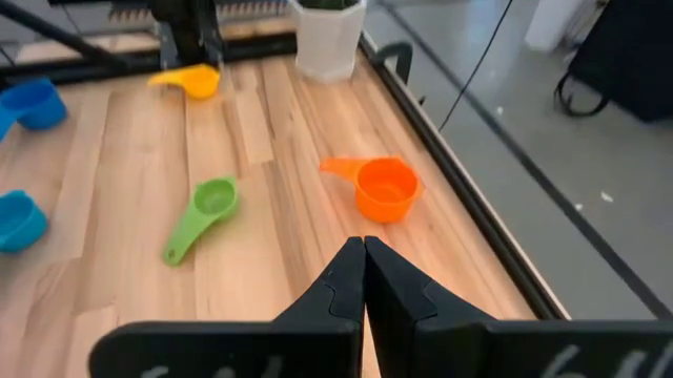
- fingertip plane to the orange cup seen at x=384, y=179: 38.4 cm
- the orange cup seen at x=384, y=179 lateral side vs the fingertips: right
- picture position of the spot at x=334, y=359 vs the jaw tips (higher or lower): lower
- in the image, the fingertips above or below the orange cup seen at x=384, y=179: below
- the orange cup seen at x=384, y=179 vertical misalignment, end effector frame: down 10.5 cm
